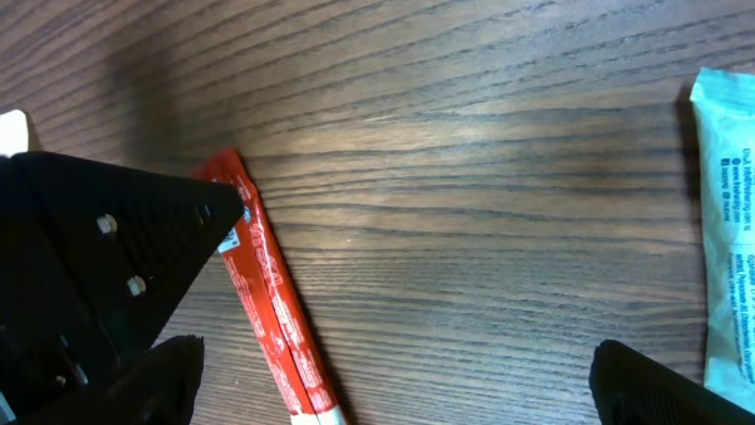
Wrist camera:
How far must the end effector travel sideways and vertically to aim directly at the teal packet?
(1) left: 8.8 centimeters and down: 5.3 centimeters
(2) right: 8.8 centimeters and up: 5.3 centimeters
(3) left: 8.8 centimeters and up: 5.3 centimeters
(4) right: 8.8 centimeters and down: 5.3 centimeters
2
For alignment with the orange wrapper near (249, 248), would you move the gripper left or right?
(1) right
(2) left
2
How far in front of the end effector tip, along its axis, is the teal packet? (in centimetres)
3.2 centimeters
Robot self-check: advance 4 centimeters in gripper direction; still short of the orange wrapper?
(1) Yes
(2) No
1
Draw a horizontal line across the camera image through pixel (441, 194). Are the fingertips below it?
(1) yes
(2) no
1
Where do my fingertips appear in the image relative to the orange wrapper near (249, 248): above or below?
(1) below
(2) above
1
